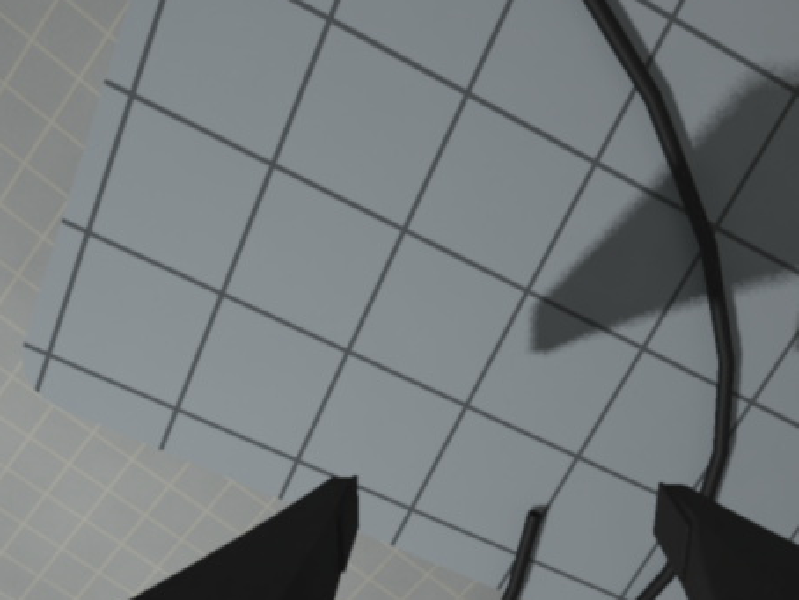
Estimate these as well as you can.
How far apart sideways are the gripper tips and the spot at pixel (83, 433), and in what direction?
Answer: Should be 12.2 centimeters left.
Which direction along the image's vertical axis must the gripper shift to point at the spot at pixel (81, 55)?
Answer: Camera frame says up.
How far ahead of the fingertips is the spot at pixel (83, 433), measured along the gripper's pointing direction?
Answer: About 5.1 centimeters.
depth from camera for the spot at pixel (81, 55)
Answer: Around 15.6 centimeters.
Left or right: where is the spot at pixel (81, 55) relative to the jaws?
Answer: Left for the spot at pixel (81, 55).
